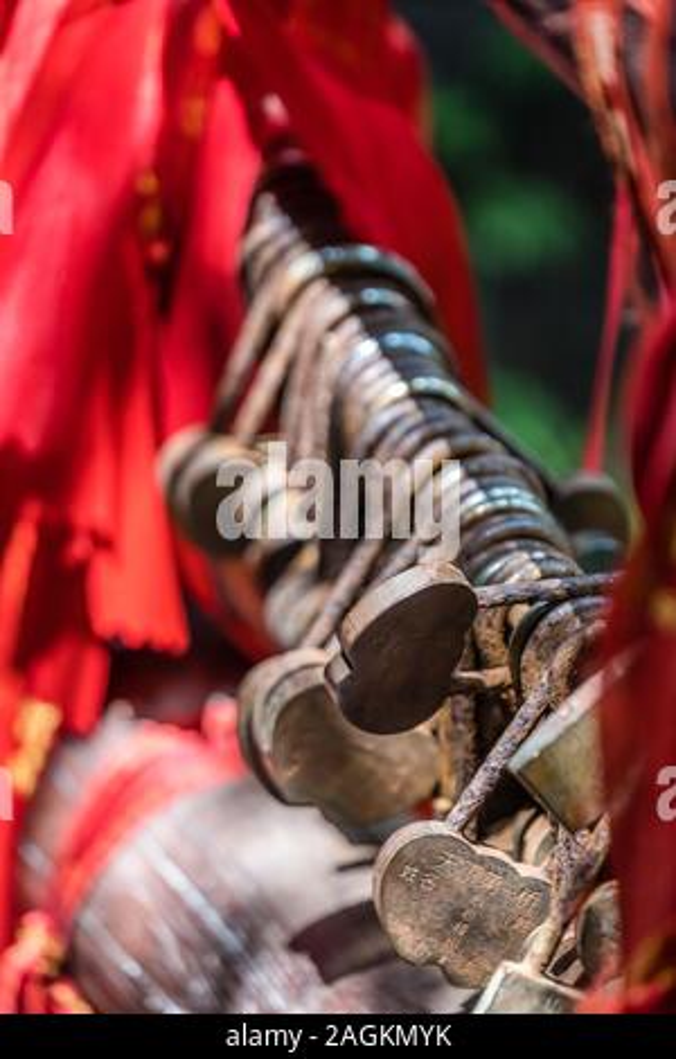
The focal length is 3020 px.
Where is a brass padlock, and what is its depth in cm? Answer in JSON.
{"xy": [327, 746], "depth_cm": 82.4}
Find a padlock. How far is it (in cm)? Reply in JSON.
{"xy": [465, 877], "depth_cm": 74.5}
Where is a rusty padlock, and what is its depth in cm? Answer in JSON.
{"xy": [568, 755], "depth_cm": 70.7}
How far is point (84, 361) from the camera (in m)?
0.967
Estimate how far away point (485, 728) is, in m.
0.797
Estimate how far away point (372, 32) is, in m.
1.095
